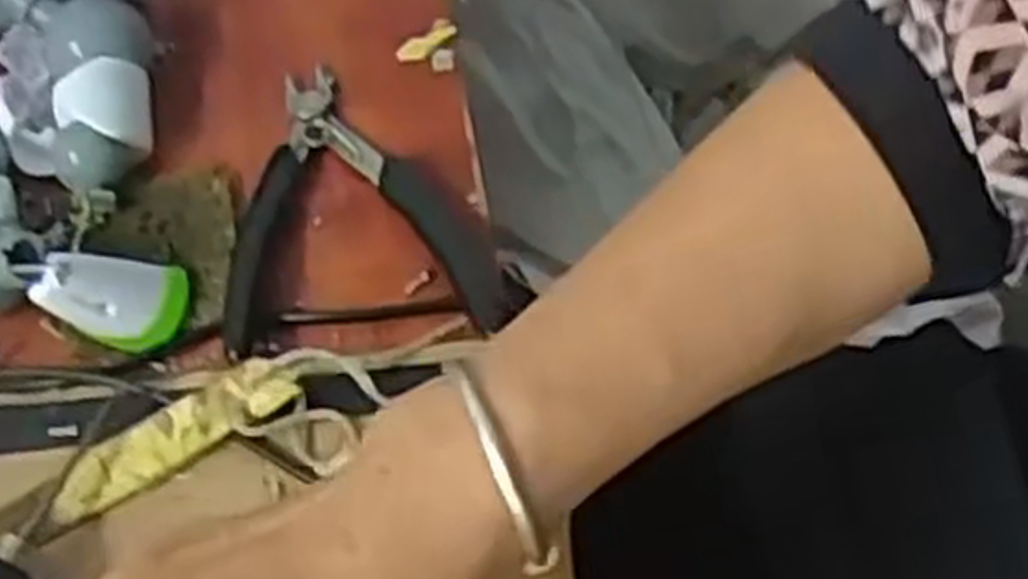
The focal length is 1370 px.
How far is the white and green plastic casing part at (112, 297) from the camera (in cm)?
43.1
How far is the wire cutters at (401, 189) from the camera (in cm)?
45.6
